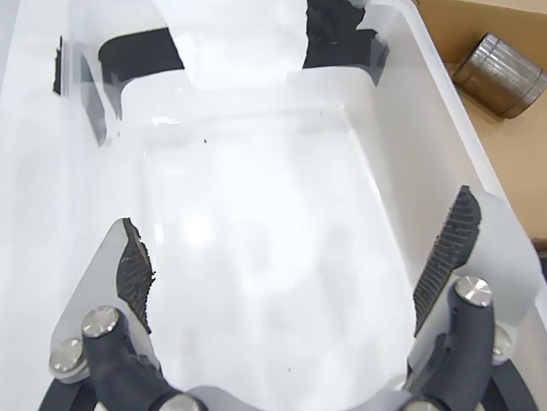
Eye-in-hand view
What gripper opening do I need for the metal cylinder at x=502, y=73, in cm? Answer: 7.1 cm.
